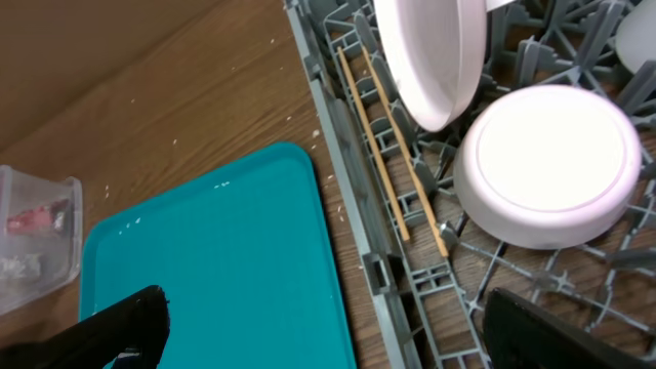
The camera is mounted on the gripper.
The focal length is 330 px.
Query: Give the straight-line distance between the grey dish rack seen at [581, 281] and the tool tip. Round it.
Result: ~0.26 metres
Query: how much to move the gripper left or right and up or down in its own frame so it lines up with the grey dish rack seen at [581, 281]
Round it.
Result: right 0.20 metres, down 0.11 metres
